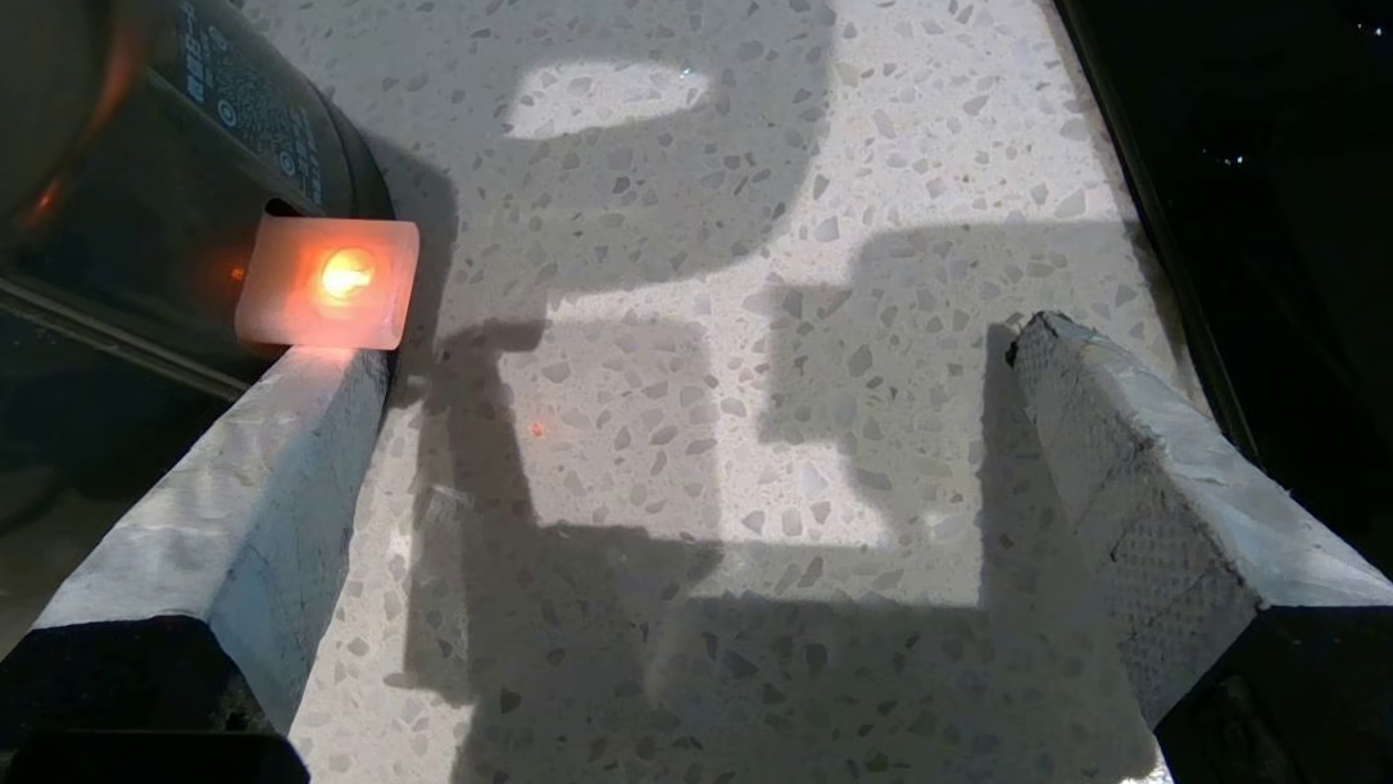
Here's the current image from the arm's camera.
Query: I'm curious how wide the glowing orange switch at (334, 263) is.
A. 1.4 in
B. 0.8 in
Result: B
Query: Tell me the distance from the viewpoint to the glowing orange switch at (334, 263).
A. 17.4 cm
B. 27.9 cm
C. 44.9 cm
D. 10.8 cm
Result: D
